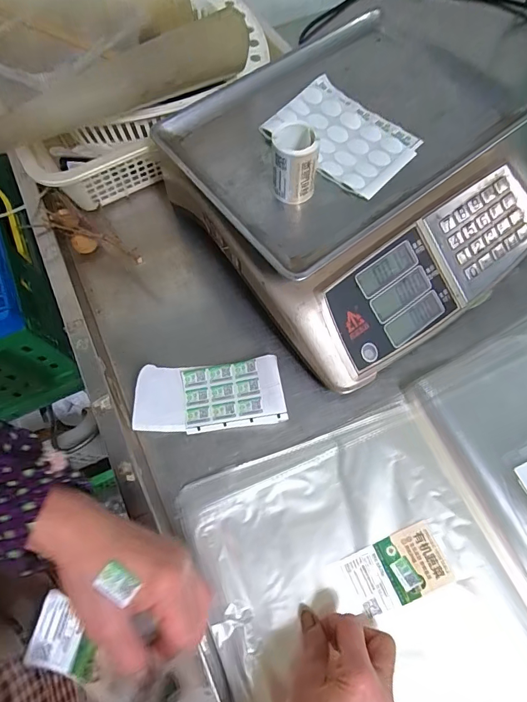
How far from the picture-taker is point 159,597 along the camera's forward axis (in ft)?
0.90

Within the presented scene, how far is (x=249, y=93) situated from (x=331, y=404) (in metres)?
0.36

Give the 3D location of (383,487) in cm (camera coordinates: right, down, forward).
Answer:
(11.7, 13.3, 40.6)

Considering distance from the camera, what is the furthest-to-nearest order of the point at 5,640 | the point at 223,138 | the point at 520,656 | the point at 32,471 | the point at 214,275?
the point at 214,275
the point at 223,138
the point at 520,656
the point at 5,640
the point at 32,471

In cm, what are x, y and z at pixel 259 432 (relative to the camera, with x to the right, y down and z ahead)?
(-0.4, 8.6, 44.0)

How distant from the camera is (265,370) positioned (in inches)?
17.18

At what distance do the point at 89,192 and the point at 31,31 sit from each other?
182 mm

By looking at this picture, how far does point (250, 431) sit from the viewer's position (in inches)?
17.32

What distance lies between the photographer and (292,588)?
14.88 inches

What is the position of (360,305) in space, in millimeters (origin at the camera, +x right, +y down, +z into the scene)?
(98, -46, 421)

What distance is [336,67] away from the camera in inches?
19.23

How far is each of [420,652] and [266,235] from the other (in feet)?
1.30

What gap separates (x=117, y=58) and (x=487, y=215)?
0.43m

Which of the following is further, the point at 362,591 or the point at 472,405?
the point at 472,405

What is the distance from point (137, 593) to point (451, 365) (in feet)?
1.18

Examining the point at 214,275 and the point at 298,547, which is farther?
the point at 214,275

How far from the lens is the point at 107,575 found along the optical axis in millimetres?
270

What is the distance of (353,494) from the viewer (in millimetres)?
406

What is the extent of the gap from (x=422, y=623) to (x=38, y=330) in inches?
20.11

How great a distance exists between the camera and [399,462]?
1.355 ft

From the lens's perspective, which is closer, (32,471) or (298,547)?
(32,471)

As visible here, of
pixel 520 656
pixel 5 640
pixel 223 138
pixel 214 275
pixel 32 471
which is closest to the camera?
pixel 32 471

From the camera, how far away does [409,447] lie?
1.369ft
